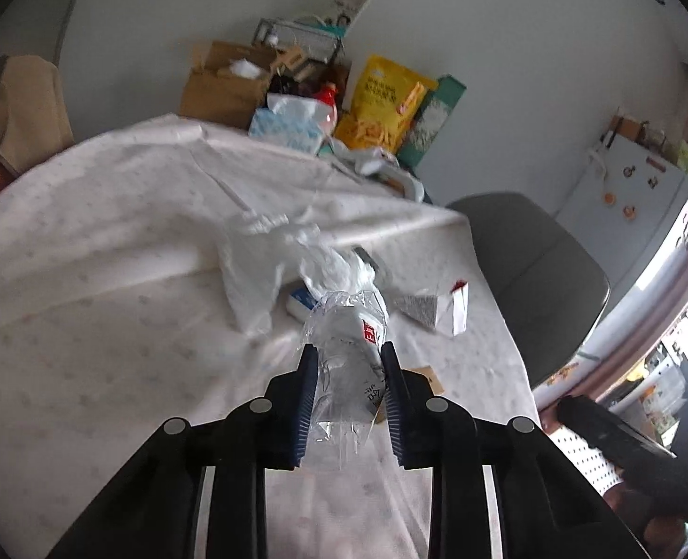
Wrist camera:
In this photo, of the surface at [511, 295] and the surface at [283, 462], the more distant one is the surface at [511, 295].
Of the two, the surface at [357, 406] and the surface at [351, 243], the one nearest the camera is the surface at [357, 406].
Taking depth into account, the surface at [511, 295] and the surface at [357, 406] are 601 mm apart.
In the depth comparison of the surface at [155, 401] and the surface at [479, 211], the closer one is the surface at [155, 401].
